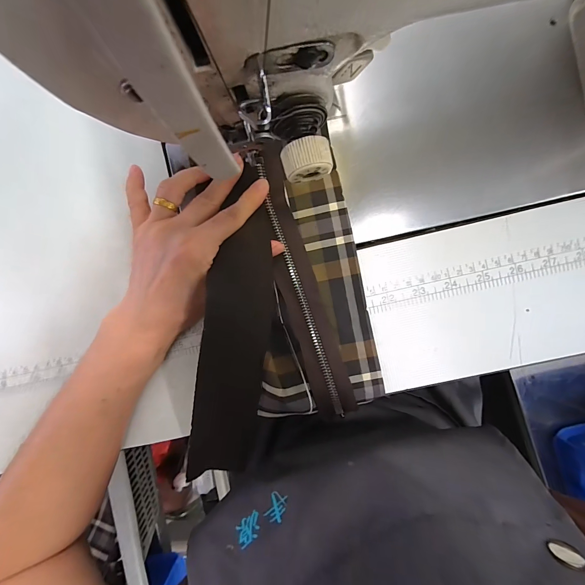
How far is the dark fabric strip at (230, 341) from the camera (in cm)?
23.6
